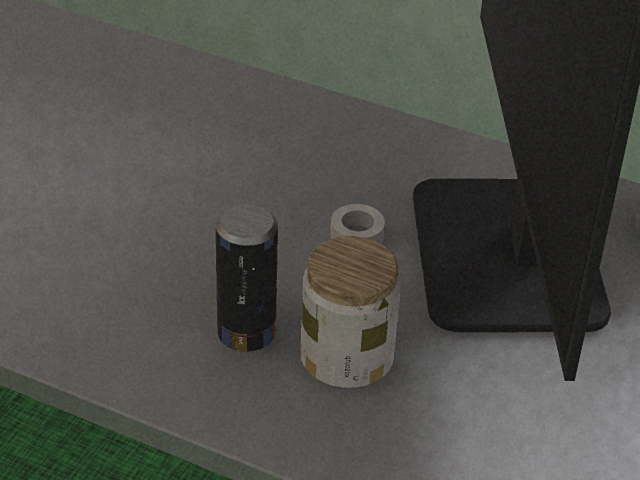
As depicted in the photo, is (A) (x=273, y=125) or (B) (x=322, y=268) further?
(A) (x=273, y=125)

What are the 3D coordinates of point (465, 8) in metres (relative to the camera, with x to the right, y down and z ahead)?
(0.186, -0.297, 1.801)

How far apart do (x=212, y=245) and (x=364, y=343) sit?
0.798ft

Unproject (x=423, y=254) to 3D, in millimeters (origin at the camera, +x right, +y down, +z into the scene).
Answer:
(100, 14, 1354)

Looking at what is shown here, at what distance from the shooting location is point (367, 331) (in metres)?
1.18

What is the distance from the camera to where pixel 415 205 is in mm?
1412

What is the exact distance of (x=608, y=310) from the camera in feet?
4.27

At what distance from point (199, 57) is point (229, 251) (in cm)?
49.4

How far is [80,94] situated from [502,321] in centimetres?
56.1

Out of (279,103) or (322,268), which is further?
(279,103)

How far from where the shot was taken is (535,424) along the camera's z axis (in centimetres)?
120.5

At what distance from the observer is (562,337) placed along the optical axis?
1106 mm

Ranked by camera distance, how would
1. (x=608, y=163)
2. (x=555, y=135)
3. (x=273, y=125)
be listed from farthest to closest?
1. (x=273, y=125)
2. (x=555, y=135)
3. (x=608, y=163)

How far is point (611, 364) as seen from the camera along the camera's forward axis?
4.144ft

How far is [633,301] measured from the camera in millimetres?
1328

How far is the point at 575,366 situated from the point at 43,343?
0.48m

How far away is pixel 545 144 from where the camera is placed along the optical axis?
117.2 centimetres
